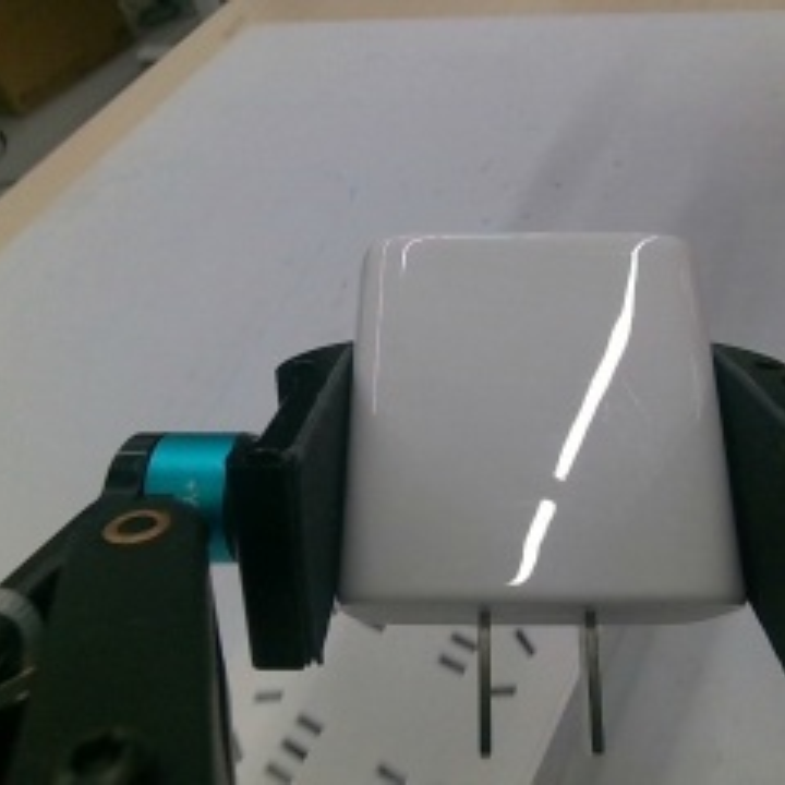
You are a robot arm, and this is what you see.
How wide is the white plastic wall charger at pixel (538, 515), so I know how far to open the claw?
=> 48 millimeters
distance from camera to the white plastic wall charger at pixel (538, 515)?
=> 90 millimeters
